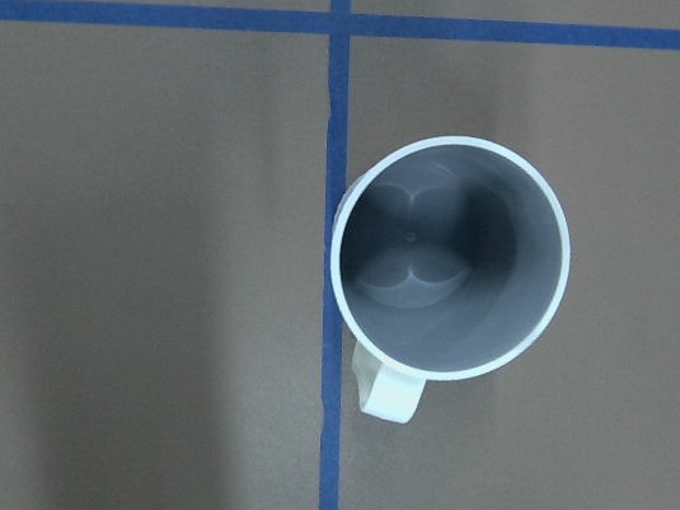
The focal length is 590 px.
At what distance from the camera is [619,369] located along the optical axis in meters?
0.304

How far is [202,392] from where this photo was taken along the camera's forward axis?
296 millimetres

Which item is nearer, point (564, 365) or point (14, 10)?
point (14, 10)

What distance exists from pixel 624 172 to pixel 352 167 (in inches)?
5.47

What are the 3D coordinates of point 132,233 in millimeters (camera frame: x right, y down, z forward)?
(-99, -10, 286)

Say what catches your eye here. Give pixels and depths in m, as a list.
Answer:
- cup (449, 256): 0.289 m

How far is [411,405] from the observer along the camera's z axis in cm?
21.5

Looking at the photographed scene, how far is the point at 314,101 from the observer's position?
0.282 m

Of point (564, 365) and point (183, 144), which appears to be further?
point (564, 365)

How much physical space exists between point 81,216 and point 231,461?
140 millimetres

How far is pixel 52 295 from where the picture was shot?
28.8 cm

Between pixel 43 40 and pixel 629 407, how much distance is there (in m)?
0.343

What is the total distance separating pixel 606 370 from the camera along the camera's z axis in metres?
0.304

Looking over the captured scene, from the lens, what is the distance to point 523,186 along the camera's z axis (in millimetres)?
211

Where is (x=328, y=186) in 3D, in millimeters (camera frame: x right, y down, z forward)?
(-6, -34, 287)

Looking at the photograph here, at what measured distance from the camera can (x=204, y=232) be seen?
28.7cm
